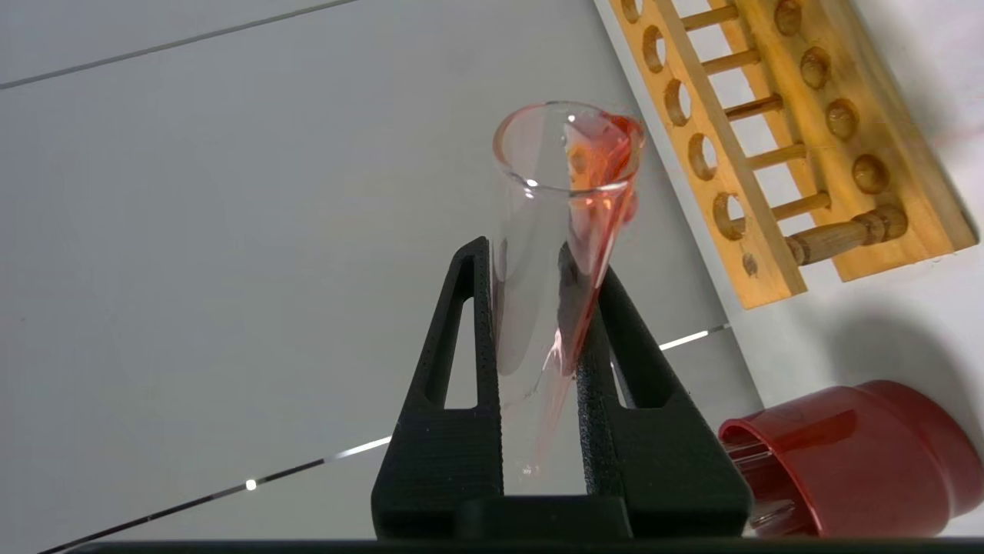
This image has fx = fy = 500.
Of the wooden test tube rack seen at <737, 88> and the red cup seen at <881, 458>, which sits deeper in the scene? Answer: the wooden test tube rack
